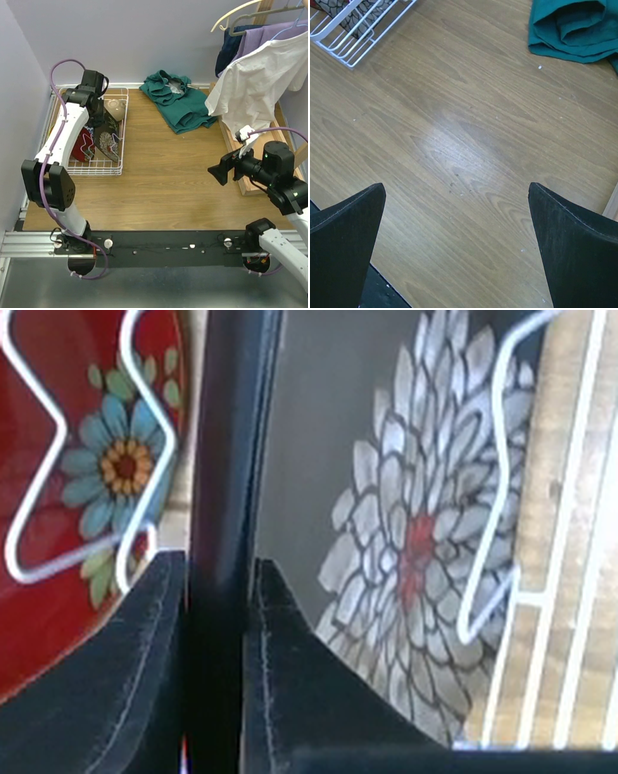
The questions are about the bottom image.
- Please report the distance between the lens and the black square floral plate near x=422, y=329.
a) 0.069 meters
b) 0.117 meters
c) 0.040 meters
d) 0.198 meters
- d
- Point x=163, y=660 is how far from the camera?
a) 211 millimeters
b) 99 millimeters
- b
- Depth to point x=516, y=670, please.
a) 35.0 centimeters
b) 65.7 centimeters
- a
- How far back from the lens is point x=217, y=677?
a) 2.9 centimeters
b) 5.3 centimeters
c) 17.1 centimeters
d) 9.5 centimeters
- d
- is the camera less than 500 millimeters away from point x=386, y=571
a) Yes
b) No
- a
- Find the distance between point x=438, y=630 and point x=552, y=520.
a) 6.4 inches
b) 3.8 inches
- b
